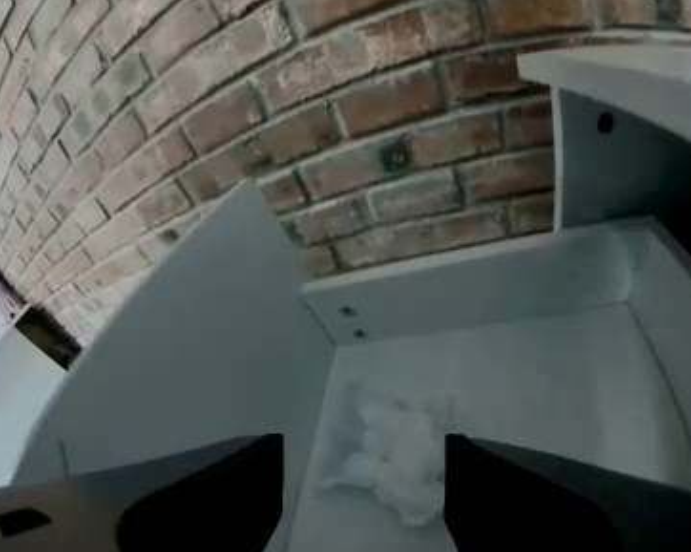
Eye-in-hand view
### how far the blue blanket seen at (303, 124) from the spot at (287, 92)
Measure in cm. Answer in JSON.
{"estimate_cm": null}

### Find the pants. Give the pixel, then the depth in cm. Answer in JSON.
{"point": null, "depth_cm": null}

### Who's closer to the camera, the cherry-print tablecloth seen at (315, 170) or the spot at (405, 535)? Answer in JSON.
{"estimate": null}

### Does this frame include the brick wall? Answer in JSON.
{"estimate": true}

